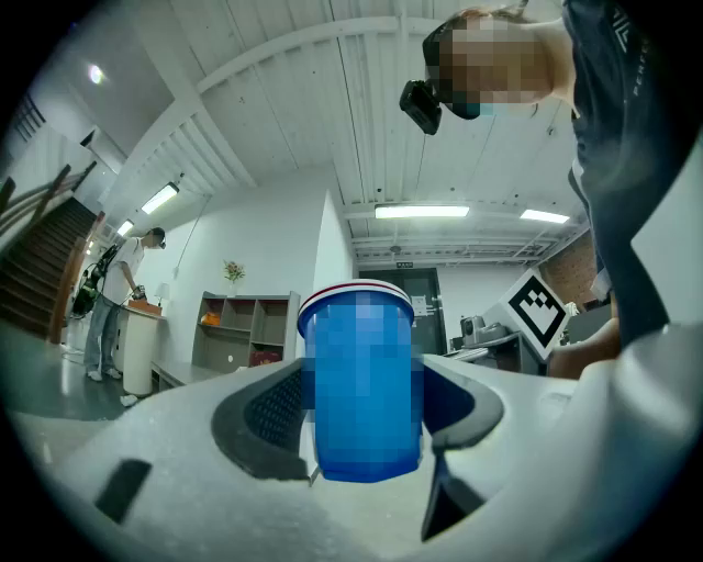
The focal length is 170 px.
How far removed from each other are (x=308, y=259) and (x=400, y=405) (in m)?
1.243

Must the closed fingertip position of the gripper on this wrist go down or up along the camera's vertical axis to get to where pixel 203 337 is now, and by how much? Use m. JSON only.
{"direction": "down", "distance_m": 0.439}

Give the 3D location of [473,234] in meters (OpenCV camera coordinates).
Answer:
(2.311, -0.874, 2.748)

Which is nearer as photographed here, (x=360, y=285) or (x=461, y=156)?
(x=360, y=285)

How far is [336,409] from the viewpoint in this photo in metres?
0.080

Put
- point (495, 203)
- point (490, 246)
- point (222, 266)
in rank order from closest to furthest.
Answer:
point (222, 266) → point (495, 203) → point (490, 246)

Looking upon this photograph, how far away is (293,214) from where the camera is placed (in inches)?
57.23

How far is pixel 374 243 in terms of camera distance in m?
3.047

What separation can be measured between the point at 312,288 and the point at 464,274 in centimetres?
387.6

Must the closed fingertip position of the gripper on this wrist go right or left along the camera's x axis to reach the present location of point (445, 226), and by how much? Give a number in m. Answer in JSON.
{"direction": "right", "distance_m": 1.606}

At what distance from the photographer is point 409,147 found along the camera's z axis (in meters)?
1.492

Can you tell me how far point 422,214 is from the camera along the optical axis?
1912 millimetres

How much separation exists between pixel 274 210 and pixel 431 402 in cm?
185.8

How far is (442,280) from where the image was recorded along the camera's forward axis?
12.086 feet

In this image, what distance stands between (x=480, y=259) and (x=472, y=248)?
16.81 inches

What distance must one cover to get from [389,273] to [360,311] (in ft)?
13.089

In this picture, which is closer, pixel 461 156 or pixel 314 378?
pixel 314 378

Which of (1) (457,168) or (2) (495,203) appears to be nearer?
(1) (457,168)

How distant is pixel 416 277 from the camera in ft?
12.735

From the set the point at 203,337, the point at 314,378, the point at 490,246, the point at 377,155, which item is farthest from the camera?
the point at 490,246

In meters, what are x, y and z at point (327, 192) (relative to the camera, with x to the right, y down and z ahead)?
(-0.273, -0.888, 1.566)

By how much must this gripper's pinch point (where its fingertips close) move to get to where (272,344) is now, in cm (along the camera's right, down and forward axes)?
(-51.6, 35.1, 82.2)

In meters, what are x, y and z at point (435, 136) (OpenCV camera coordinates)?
(0.856, -1.516, 1.325)

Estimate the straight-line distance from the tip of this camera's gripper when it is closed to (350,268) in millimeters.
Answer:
2609

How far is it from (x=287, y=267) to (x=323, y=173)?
117.0cm

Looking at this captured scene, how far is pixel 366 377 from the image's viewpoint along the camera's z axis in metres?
0.084

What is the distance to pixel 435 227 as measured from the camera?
272.4 cm
